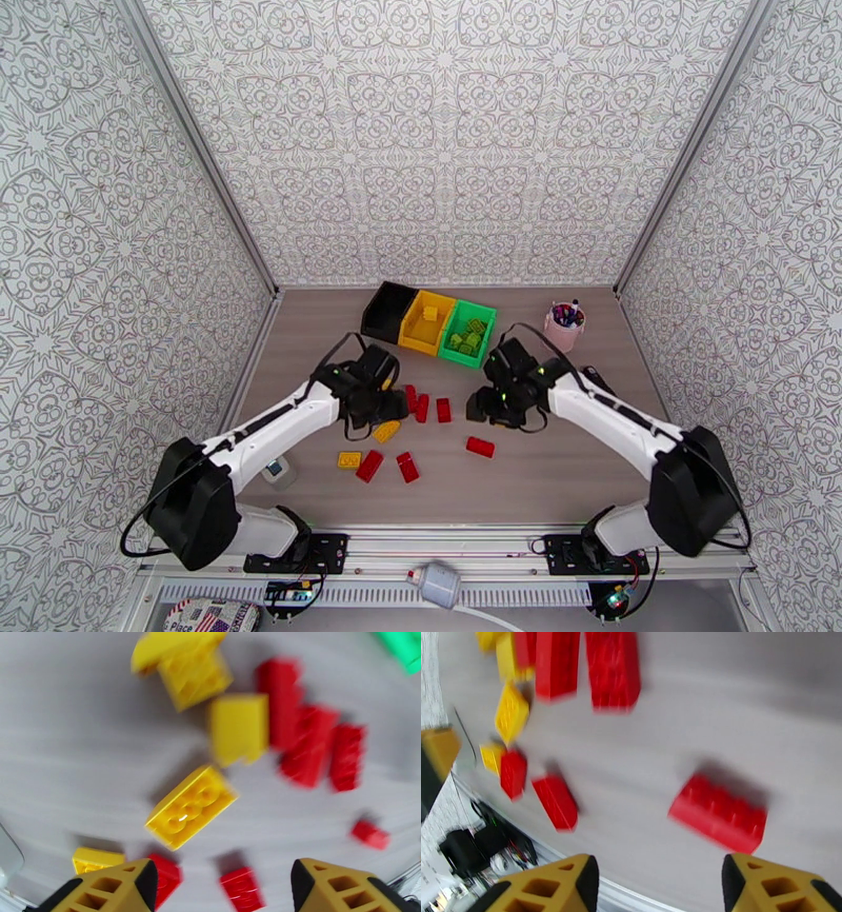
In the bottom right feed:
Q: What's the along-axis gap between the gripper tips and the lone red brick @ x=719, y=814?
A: Estimated 5.8 cm.
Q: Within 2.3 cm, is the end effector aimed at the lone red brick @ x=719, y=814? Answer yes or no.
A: no
